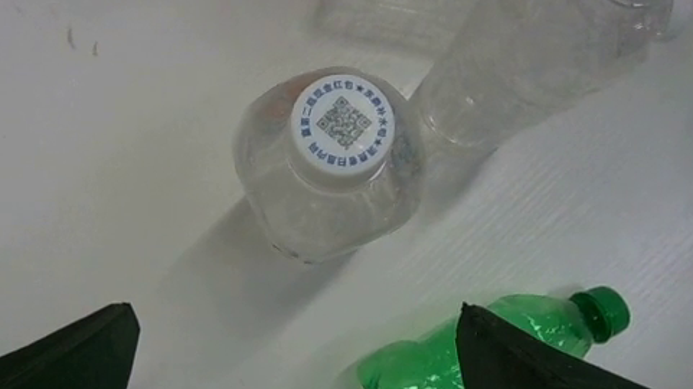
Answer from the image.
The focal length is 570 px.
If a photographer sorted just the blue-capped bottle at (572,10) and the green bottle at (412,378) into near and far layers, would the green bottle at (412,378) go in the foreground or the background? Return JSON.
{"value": "the background"}
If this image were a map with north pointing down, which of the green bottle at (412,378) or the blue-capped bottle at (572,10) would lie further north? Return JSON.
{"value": "the green bottle"}
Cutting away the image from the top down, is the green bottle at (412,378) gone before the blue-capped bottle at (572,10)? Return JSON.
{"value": "no"}
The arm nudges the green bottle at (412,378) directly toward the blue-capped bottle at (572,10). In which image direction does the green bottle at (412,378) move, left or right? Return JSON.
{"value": "right"}
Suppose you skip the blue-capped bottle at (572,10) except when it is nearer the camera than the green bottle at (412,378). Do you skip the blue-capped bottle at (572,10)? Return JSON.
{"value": "no"}
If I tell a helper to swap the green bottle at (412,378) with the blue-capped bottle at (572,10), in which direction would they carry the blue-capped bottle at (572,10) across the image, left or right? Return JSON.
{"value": "left"}
